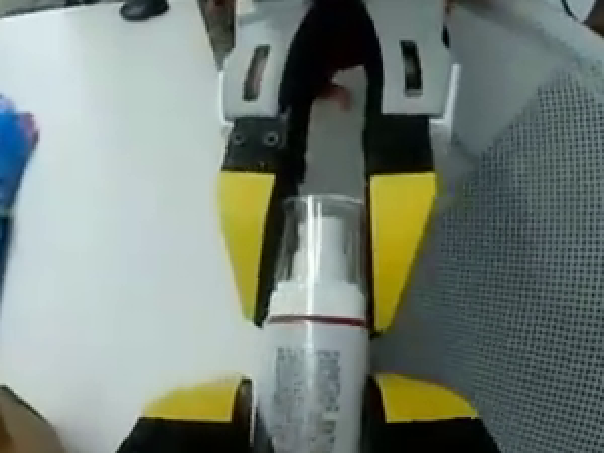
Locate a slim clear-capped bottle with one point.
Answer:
(305, 435)

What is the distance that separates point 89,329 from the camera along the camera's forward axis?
0.280 m

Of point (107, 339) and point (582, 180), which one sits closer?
point (582, 180)

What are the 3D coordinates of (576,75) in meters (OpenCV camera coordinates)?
(0.161, -0.085, 0.201)

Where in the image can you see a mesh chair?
(600, 274)

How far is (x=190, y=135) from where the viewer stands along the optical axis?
440mm

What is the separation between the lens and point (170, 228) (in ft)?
1.163

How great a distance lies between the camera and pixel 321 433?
0.311ft

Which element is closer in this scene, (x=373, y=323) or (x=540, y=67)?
(x=373, y=323)

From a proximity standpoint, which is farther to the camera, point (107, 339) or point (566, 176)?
point (107, 339)

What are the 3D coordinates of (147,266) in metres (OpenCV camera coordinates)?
(-0.123, 0.033, 0.326)

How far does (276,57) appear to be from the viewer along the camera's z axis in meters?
0.150

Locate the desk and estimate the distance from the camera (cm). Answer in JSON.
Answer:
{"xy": [107, 194], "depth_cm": 36.7}

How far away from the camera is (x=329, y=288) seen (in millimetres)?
111

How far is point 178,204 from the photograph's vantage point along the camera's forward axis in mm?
374

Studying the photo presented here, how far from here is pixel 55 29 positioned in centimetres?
57.0

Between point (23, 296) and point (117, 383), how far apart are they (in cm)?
10.9

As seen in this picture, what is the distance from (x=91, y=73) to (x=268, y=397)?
535 millimetres

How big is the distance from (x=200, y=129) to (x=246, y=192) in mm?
340

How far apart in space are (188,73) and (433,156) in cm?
46.8
